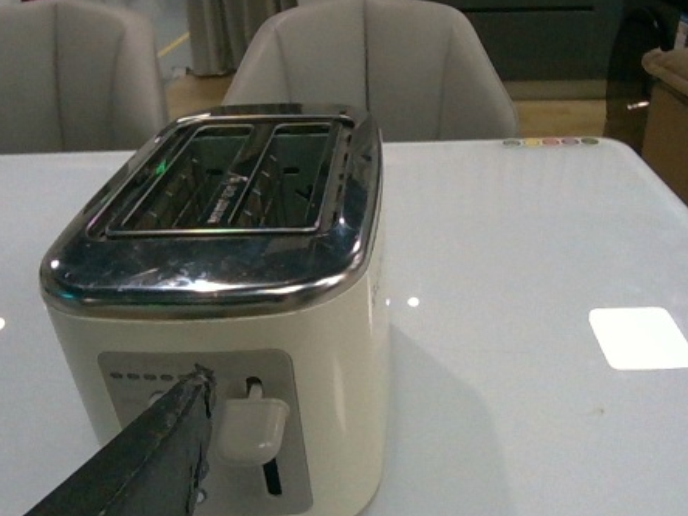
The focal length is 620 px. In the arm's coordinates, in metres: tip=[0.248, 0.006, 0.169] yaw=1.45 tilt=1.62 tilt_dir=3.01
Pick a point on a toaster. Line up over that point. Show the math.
Toaster: at (227, 307)
Where the gripper would land: below the picture
Error right in the picture ≈ -0.075 m
Error up in the picture ≈ 0.127 m
Picture right, in the arm's axes = (cos(yaw), sin(yaw)) = (cos(1.45), sin(1.45)) = (0.121, 0.993)
Picture up, in the arm's axes = (-sin(yaw), cos(yaw)) = (-0.993, 0.121)
Move = error right · picture right + error up · picture up = -0.075 · (0.121, 0.993) + 0.127 · (-0.993, 0.121) = (-0.135, -0.059) m
New position = tip + move = (0.248, 0.006) + (-0.135, -0.059) = (0.113, -0.053) m
Length of the move = √((-0.135)² + (-0.059)²) = 0.147 m
Lined up already (within 0.02 m)? 0.147 ≥ 0.02, so no
